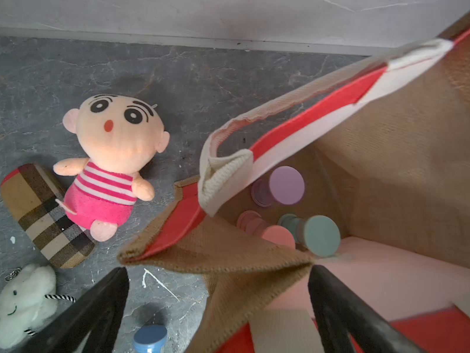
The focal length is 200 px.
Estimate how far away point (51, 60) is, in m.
0.35
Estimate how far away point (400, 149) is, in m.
0.19
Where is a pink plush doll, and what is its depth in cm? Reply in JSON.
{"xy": [116, 125], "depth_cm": 24.5}
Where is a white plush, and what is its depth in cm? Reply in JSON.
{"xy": [22, 308], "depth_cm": 24.8}
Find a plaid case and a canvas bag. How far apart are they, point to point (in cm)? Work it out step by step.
Plaid case: pixel (30, 188), depth: about 27.9 cm
Canvas bag: pixel (400, 168), depth: about 20.2 cm
Gap in the image plane: about 45.5 cm
Depth gap = 27.9 - 20.2 = 7.7 cm
Distance = sqrt(gap in the image plane^2 + depth gap^2) = sqrt(45.5^2 + 7.7^2) = 46.1 cm
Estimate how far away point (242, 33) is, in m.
0.38
